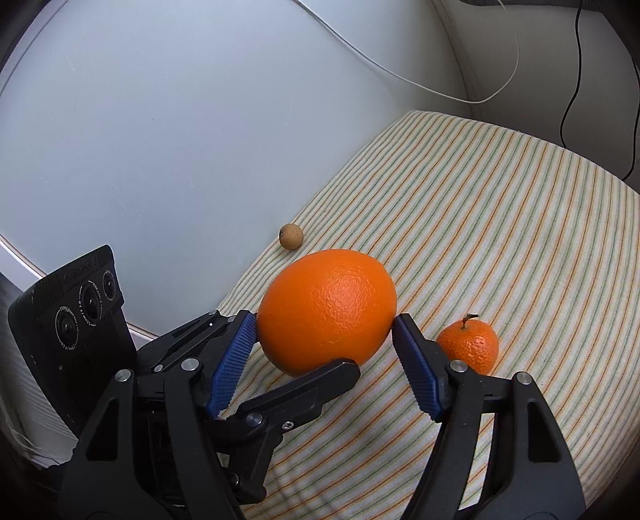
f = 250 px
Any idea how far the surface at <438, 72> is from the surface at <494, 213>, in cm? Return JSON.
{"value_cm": 28.0}

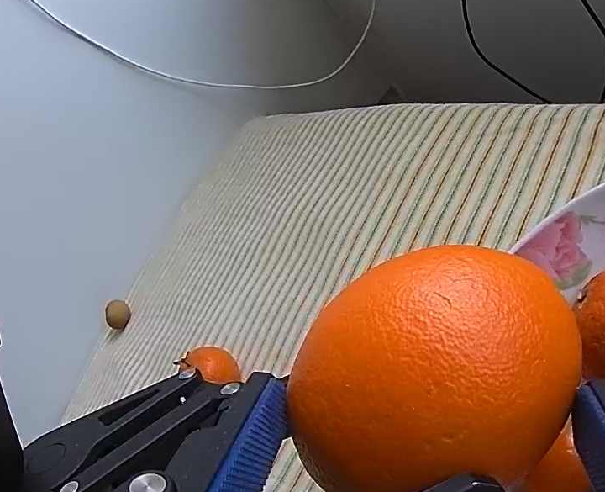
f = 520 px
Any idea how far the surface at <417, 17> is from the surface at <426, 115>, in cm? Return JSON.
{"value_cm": 20.6}

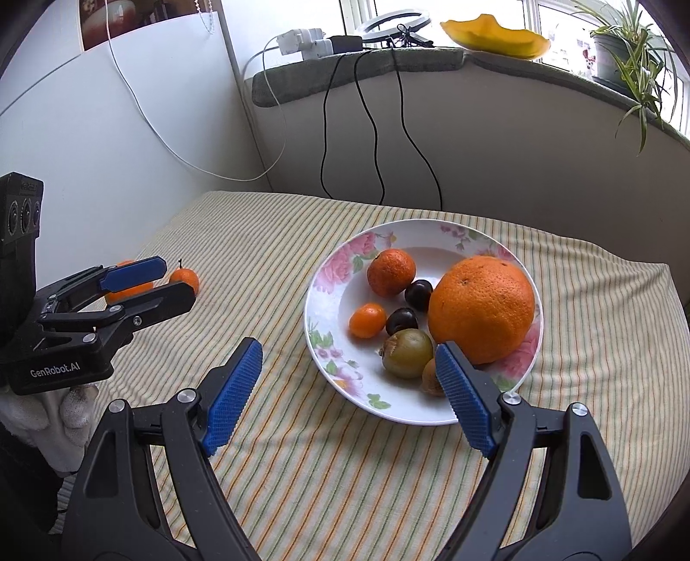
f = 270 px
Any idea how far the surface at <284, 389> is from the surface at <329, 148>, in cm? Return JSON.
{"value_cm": 42.3}

